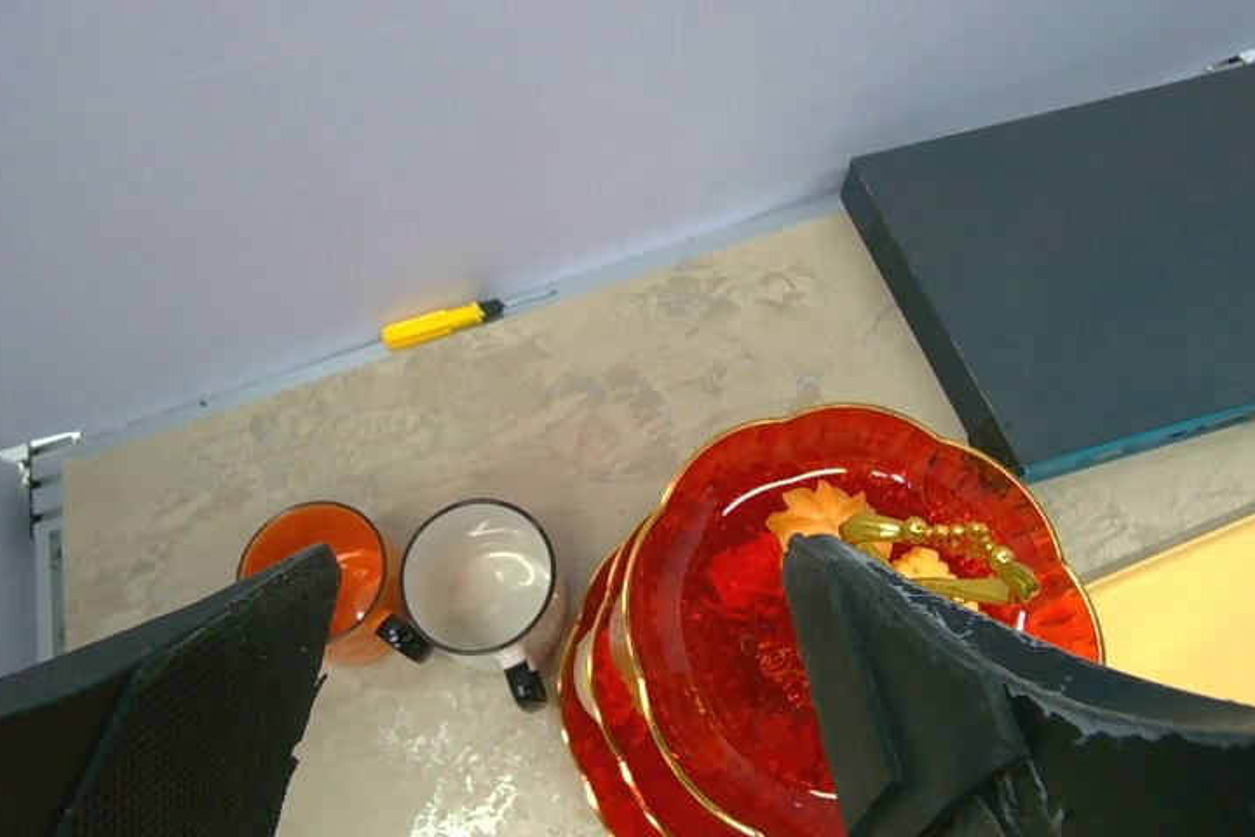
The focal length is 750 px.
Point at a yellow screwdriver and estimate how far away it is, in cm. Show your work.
Location: (429, 326)
Edge pixels: (384, 339), (555, 290)
Span in pixels = sqrt((555 - 384)^2 + (339 - 290)^2) = 178 px
Actual span ≈ 14.4 cm
Distance from the camera = focal length * actual span / span in pixels = 750 * 14.4 / 178 = 60.7 cm
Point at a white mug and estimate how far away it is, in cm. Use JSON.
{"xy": [480, 574], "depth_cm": 51.0}
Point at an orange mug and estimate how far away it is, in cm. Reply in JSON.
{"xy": [321, 522], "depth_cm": 45.6}
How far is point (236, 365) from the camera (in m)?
0.587
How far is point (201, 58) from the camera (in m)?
0.392
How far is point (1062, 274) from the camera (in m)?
0.551
